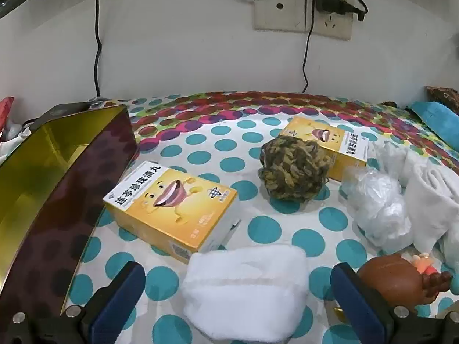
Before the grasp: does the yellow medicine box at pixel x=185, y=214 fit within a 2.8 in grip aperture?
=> yes
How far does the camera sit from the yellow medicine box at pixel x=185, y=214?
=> 0.136 m
